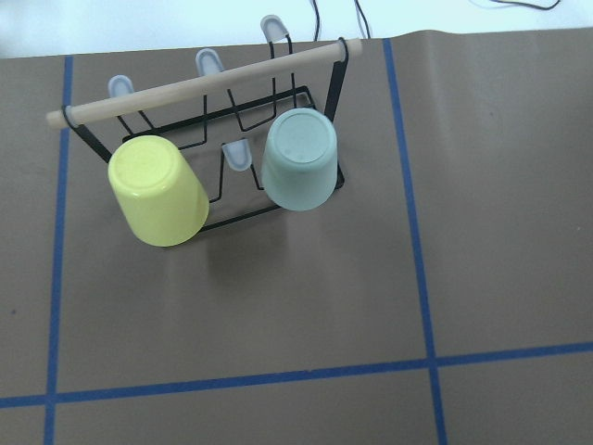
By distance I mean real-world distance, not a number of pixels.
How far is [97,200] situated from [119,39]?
0.307 meters

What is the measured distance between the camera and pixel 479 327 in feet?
1.579

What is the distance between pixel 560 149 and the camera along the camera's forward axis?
1.754 ft

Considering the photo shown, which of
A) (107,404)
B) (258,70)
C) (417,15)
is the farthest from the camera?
(417,15)

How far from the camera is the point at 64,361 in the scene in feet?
1.490

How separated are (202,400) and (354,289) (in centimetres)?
20.1

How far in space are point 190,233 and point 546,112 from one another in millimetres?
466

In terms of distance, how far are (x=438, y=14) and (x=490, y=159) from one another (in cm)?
31.2

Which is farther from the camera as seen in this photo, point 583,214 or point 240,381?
point 583,214

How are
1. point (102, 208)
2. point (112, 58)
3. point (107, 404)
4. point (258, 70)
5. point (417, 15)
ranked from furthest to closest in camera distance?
point (417, 15), point (112, 58), point (102, 208), point (107, 404), point (258, 70)

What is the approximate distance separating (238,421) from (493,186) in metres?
0.396

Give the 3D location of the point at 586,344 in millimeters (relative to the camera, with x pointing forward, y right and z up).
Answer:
(482, 327, -135)

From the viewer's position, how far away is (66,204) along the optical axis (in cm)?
49.2

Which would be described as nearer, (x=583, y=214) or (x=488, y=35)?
(x=583, y=214)

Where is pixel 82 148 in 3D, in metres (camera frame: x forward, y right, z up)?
(0.508, -0.252, 0.089)

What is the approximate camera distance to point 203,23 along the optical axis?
671 mm

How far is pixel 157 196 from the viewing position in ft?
1.098

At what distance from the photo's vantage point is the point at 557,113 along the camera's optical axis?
0.545 meters

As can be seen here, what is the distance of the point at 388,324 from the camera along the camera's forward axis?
0.478 m

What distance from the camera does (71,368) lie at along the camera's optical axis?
453 mm

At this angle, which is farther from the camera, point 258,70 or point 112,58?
point 112,58

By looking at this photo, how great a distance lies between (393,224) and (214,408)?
0.925 feet

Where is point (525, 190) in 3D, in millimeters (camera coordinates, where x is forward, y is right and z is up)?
(520, 278, 41)
